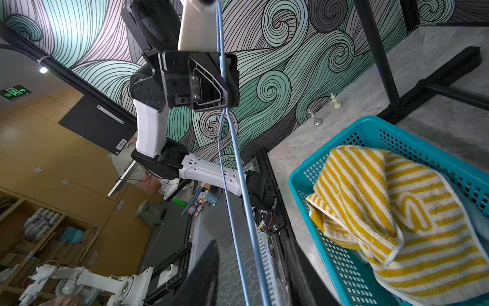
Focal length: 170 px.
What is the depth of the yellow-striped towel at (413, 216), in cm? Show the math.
Actual size: about 17.1 cm
Endpoints: (371, 265), (445, 180)
Size in pixels = sqrt((445 - 371)^2 + (265 - 180)^2) = 113 px
Distance = focal length * actual size / size in pixels = 170 * 17.1 / 113 = 25.7 cm
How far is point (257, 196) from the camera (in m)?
0.526
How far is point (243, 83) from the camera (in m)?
0.682
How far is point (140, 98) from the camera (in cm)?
31.5
